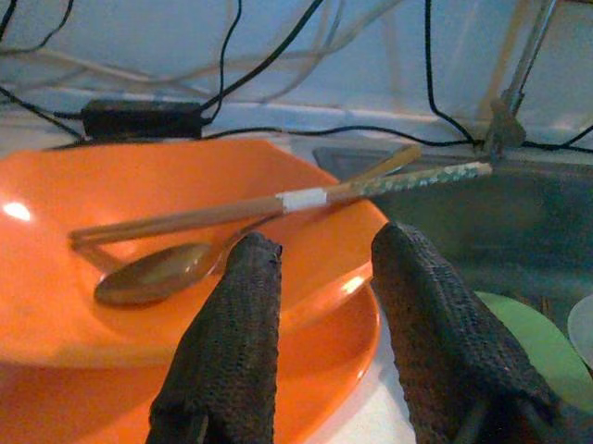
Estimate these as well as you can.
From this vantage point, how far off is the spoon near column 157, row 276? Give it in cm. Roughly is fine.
Roughly 20 centimetres
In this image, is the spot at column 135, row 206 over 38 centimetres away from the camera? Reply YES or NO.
NO
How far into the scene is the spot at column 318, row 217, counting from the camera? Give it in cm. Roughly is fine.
Roughly 21 centimetres
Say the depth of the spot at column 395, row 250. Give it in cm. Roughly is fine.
Roughly 9 centimetres
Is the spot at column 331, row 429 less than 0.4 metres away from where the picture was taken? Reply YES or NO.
YES
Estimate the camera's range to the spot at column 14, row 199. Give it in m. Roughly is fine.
Roughly 0.19 metres
